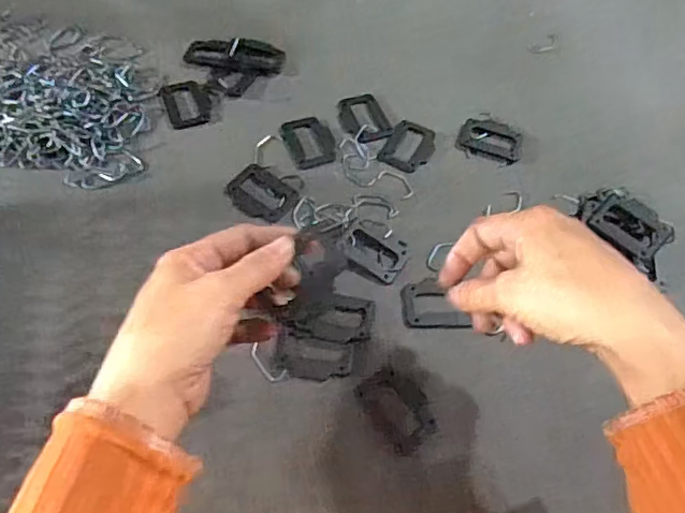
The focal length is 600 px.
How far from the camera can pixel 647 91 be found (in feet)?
1.81

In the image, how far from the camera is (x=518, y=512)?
351 mm

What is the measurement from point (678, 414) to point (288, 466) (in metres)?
0.21

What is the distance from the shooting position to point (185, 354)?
275 millimetres

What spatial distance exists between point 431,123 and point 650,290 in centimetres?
28.9

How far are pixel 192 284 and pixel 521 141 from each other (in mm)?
341

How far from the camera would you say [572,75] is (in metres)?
0.56

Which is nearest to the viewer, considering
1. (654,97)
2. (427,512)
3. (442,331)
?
(427,512)

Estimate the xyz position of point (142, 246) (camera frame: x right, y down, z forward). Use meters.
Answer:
(-0.144, -0.007, 0.435)

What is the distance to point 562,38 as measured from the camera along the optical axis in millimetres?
600

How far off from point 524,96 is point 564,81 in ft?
0.15

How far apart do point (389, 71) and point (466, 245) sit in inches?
10.67

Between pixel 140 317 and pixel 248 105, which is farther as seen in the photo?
pixel 248 105

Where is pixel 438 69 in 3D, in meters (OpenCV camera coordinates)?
(0.091, -0.177, 0.567)

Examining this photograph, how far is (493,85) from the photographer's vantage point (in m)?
0.56

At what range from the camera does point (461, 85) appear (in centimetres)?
55.5

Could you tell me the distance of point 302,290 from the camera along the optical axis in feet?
1.36

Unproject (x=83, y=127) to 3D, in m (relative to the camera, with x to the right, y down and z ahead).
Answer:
(-0.212, -0.106, 0.493)

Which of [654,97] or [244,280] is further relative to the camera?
[654,97]

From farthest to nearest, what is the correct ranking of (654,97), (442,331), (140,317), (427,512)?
(654,97)
(442,331)
(427,512)
(140,317)

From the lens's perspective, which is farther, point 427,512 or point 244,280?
point 427,512

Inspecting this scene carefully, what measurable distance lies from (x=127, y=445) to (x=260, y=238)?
0.13 m

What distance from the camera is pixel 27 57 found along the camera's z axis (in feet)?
1.79
